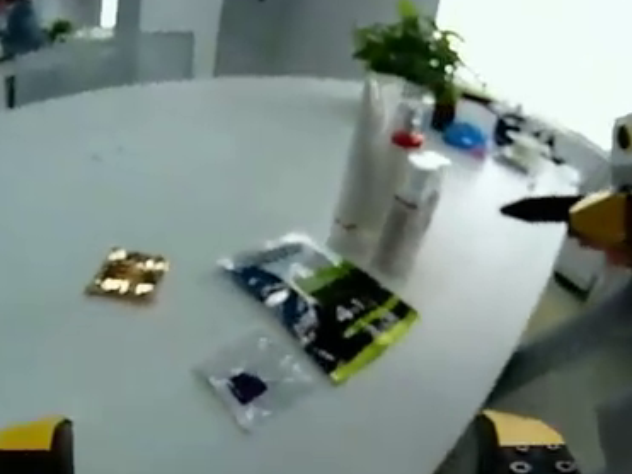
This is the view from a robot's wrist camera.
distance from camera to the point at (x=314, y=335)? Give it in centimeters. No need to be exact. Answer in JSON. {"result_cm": 28}
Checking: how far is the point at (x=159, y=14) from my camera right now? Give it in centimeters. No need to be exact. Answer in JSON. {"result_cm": 210}
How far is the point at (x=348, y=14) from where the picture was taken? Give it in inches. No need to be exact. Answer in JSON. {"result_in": 93}
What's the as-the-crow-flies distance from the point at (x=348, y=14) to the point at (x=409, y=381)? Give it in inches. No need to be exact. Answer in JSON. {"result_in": 109}
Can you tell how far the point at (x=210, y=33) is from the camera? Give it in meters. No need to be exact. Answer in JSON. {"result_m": 2.52}
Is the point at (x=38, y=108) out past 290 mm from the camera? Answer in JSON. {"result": true}
